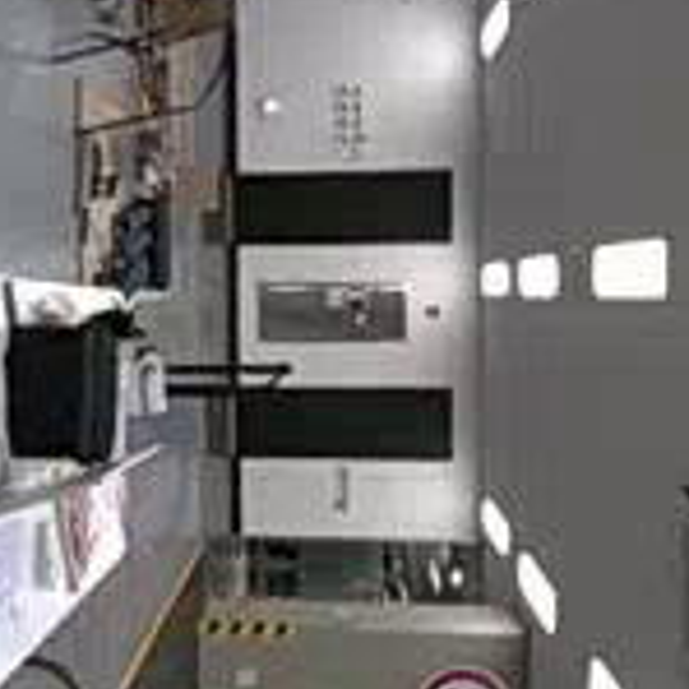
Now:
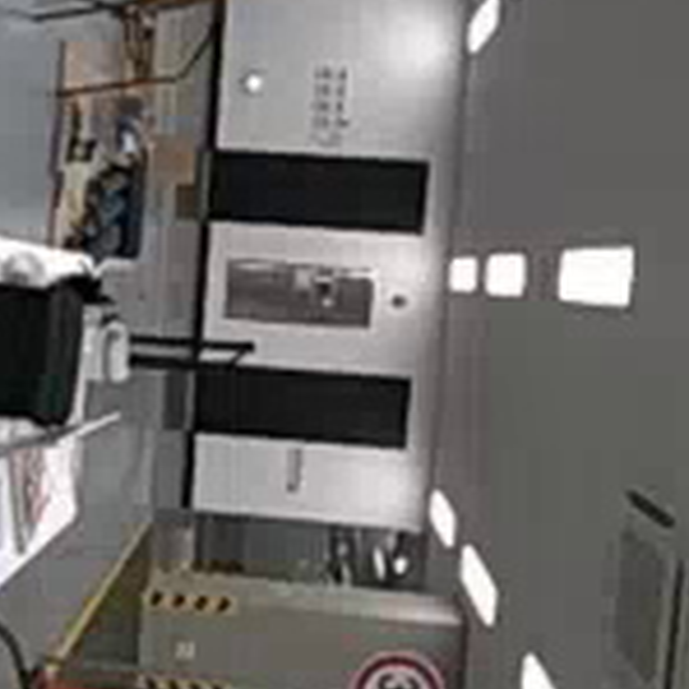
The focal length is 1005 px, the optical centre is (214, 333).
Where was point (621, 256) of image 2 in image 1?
[655, 248]
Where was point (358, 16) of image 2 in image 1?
[369, 31]
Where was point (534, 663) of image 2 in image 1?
[600, 668]
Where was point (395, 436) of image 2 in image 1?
[440, 447]
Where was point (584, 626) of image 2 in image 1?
[650, 627]
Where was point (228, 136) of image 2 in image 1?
[249, 160]
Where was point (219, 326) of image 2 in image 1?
[255, 350]
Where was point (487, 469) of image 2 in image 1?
[536, 473]
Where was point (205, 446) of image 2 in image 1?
[250, 471]
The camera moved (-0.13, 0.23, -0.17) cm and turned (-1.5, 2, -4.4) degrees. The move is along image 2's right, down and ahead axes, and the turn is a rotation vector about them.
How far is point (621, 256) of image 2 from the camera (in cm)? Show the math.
Same point in image 1: (655, 248)
Lens distortion: small
Corrected for the turn = (655, 248) rotated by (1.5, -2, 4.4) degrees = (621, 255)
Parallax in y = 255 - 256 = -1 px, too small to triangulate
Estimated depth ~ 486.4 cm
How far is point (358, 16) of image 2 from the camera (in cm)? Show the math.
Same point in image 1: (369, 31)
Lens distortion: small
Corrected for the turn = (369, 31) rotated by (1.5, -2, 4.4) degrees = (358, 15)
Parallax in y = 15 - 16 = -1 px, too small to triangulate
Estimated depth ~ 973.5 cm
